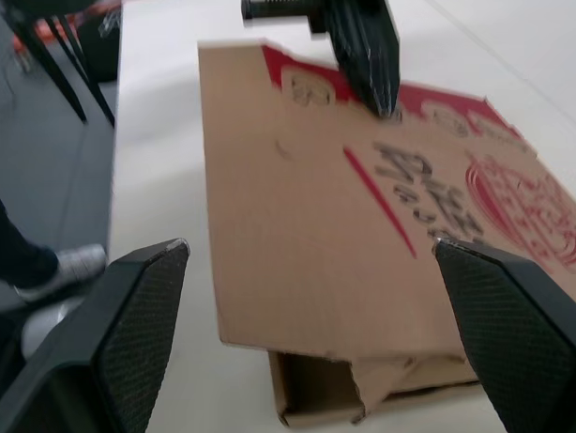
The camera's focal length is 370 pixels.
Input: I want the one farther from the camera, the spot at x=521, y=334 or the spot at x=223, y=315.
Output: The spot at x=223, y=315.
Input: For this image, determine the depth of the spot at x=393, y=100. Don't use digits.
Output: Nineteen centimetres.
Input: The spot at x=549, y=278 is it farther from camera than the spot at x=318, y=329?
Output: No.
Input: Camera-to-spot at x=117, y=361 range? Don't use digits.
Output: Six centimetres.
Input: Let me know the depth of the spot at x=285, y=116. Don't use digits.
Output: Seventeen centimetres.
